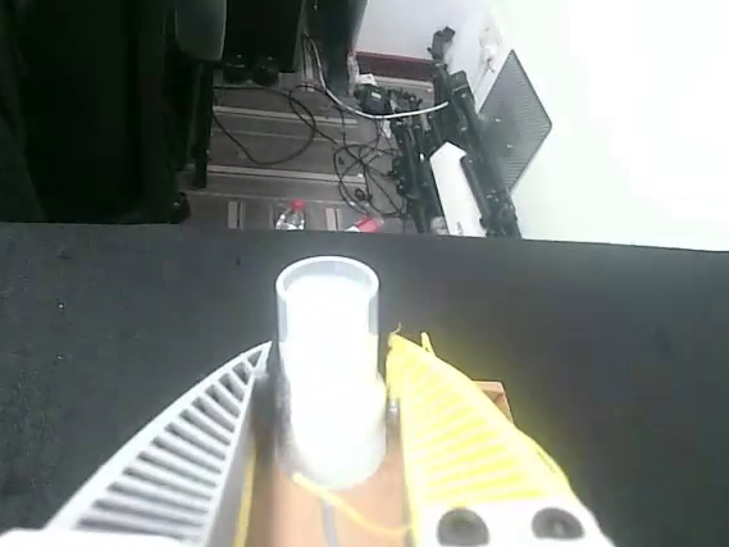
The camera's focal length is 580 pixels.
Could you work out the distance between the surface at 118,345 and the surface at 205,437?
Around 29.7 cm.

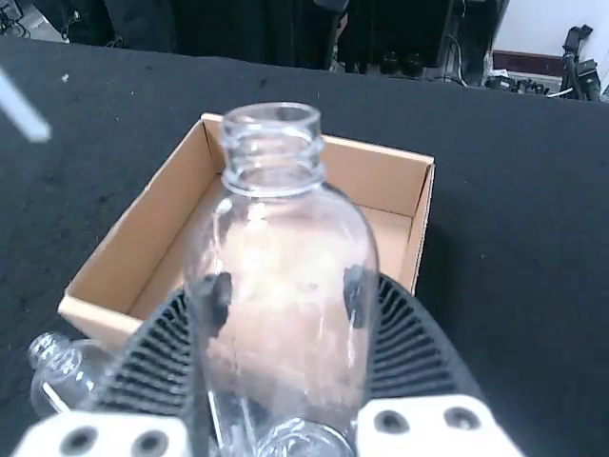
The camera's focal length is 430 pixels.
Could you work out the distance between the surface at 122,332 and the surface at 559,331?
Around 22.3 cm.

